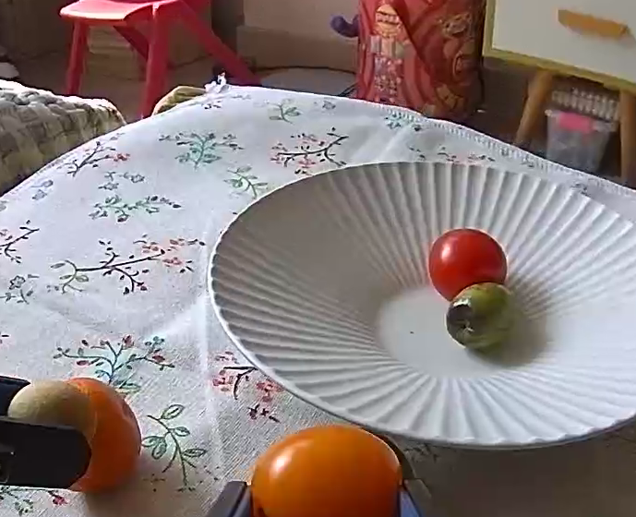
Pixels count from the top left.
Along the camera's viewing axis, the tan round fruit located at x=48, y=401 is 18.0 centimeters out.
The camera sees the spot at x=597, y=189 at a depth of 43.6 centimeters.
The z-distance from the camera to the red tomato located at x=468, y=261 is 30.6 centimeters.
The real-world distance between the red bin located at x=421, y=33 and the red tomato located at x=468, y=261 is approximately 105.2 centimeters.
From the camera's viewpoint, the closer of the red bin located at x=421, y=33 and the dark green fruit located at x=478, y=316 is the dark green fruit.
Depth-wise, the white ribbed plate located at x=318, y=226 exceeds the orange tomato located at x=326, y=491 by 20.9 centimeters.
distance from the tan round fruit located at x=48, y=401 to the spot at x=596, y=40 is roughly 113.3 centimeters
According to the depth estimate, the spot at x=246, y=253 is 30.2 centimeters from the camera.
